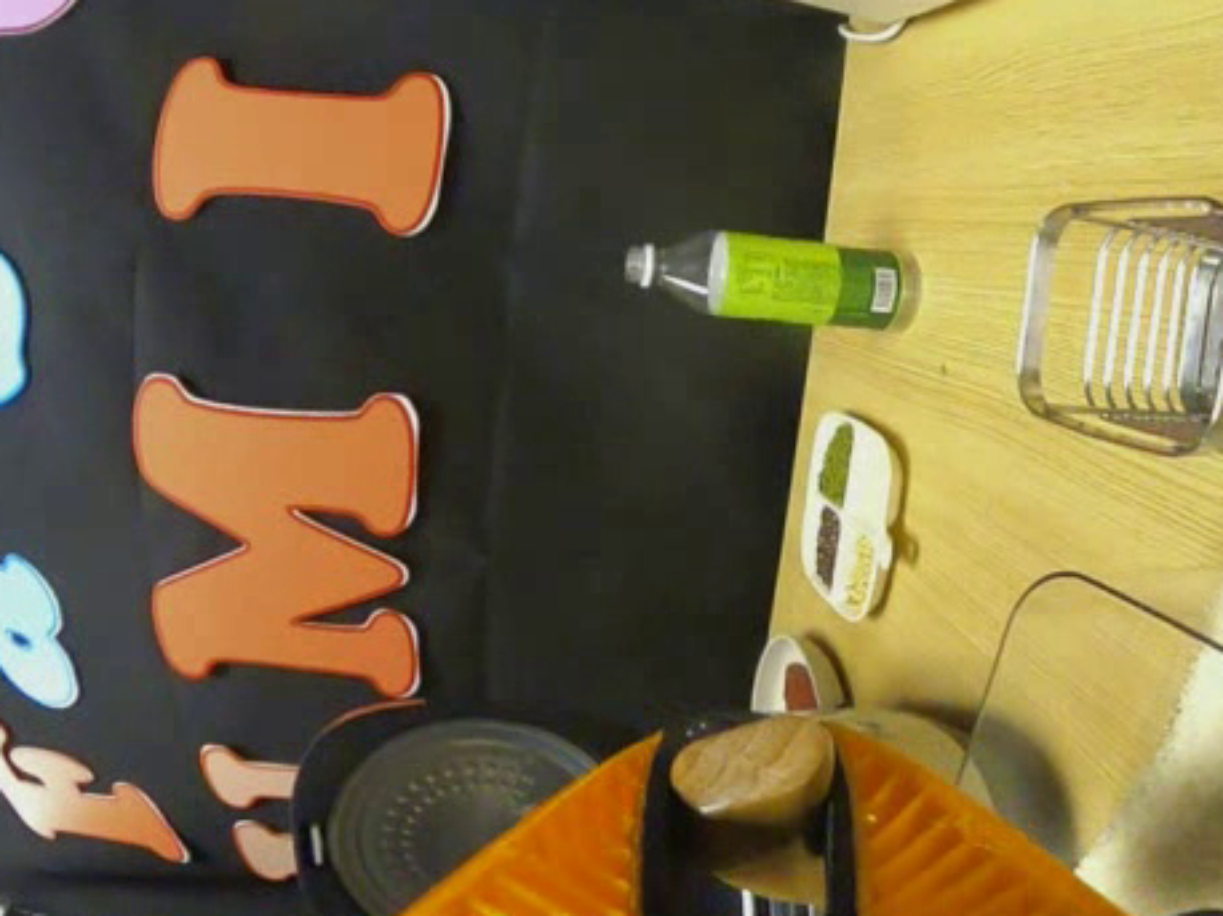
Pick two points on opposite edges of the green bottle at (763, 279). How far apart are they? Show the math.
Physical span ≈ 19.8 cm
Opposite edges: (626, 263), (907, 297)
Apparent span = √((907 - 626)² + (297 - 263)²) = 283 px
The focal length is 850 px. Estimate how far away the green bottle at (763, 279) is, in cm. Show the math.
Distance = focal length × physical span / apparent span = 850 × 19.8 / 283 = 59.5 cm
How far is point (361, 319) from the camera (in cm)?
74.8
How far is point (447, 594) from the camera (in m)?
0.815
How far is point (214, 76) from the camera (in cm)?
66.6
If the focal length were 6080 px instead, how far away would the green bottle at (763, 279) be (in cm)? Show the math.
Distance = focal length × physical span / apparent span = 6080 × 19.8 / 283 = 425.4 cm
